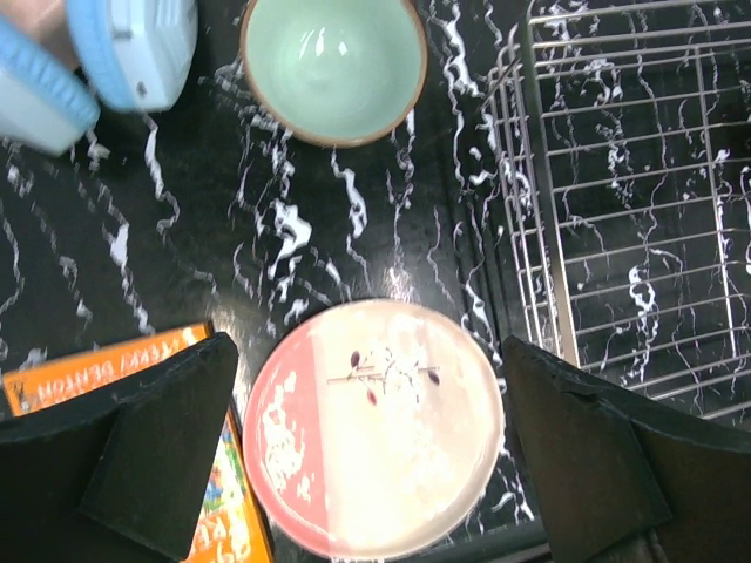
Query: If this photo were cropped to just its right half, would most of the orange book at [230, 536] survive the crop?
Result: no
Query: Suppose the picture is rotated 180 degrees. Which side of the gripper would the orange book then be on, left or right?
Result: right
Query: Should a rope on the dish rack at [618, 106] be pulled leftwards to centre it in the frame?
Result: yes
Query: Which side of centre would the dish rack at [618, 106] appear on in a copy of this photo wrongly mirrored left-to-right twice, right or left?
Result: right
